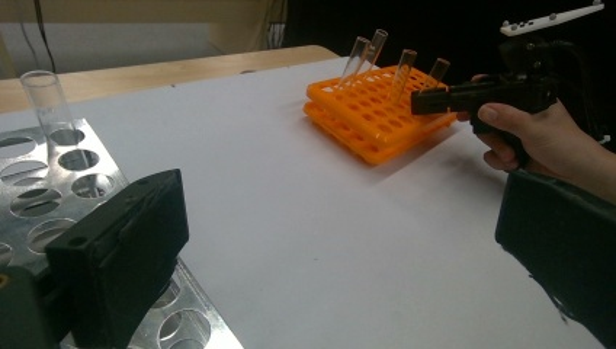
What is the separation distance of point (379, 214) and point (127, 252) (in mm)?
266

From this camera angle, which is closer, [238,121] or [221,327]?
[221,327]

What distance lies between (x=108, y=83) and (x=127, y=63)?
5.090ft

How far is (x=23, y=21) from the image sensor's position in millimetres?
1112

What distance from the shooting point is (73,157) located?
0.563ft

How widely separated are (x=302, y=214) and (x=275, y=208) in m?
0.03

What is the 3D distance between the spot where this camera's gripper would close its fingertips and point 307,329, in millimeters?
134

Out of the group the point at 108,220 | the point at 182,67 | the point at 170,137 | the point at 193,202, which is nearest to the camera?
the point at 108,220

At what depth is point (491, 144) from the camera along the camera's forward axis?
359 millimetres

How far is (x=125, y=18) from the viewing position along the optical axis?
1308 mm

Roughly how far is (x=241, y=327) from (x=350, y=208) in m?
0.15

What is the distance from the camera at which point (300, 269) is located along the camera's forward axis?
0.24 m

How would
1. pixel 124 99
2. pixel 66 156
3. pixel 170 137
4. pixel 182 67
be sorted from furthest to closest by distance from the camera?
pixel 182 67, pixel 124 99, pixel 170 137, pixel 66 156

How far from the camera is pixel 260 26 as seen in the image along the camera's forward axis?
1.74 meters

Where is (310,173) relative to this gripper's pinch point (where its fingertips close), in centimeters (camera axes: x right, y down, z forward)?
(-0.7, -0.6, 21.3)

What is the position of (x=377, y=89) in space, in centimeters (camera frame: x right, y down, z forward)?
(9.3, -11.1, 41.4)

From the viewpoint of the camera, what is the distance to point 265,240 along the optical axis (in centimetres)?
25.0

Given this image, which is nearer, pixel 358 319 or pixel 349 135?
pixel 358 319

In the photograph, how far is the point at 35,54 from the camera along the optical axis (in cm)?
119.3

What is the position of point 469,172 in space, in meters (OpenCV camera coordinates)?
(0.213, -0.002, 0.407)

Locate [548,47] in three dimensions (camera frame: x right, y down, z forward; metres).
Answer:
(0.234, -0.122, 0.302)

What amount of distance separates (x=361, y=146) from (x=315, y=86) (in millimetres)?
90

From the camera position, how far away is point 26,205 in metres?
0.14

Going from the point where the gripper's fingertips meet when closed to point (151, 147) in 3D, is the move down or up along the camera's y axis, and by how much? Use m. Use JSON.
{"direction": "up", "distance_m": 0.031}

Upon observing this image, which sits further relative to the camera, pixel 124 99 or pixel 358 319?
pixel 124 99

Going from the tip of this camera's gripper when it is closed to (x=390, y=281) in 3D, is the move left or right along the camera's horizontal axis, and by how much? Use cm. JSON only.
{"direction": "right", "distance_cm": 5.6}

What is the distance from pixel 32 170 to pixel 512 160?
416mm
